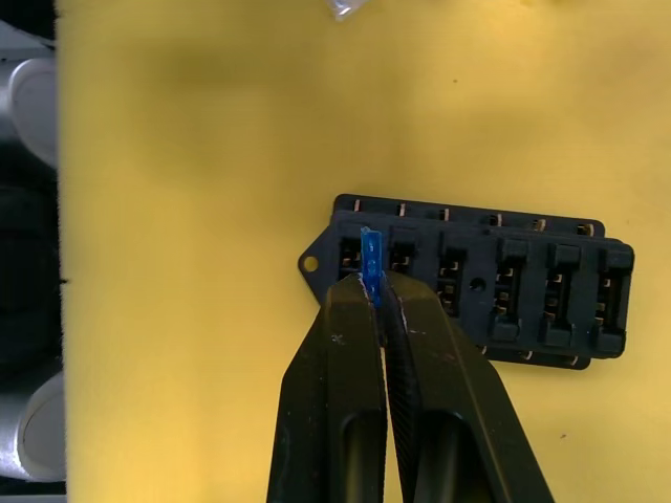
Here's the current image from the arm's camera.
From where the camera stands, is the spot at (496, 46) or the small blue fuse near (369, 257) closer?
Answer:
The small blue fuse near (369, 257) is nearer the lens.
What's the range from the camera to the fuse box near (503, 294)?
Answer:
Estimated at 12.1 centimeters.
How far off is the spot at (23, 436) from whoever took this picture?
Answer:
I'd say 29.8 centimeters.
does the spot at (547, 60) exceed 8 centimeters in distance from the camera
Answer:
yes
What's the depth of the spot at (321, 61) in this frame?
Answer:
Depth: 14.4 centimeters.
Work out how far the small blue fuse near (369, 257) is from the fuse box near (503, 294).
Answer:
Somewhere around 4.7 centimeters.
